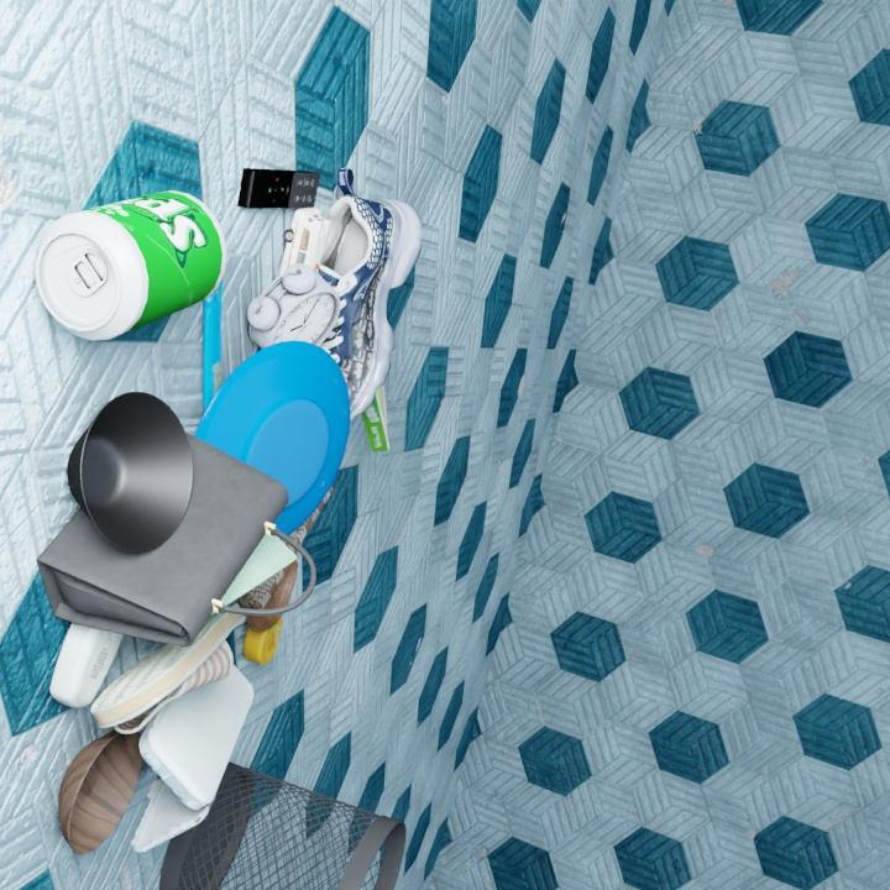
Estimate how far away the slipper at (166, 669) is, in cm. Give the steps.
Edges: (97, 725), (243, 616)
True size across the line of sight: about 16.9 cm
Size in the image = sqrt((243 - 97)^2 + (725 - 616)^2) = 182 px
Focal length: about 1130 px
Depth = focal length * true size / size in the image = 1130 * 16.9 / 182 = 104.9 cm
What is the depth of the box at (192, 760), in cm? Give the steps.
Edges: (229, 670), (159, 845)
True size across the line of sight: about 18.8 cm
Size in the image = sqrt((229 - 159)^2 + (845 - 670)^2) = 188 px
Depth = focal length * true size / size in the image = 1130 * 18.8 / 188 = 113.0 cm
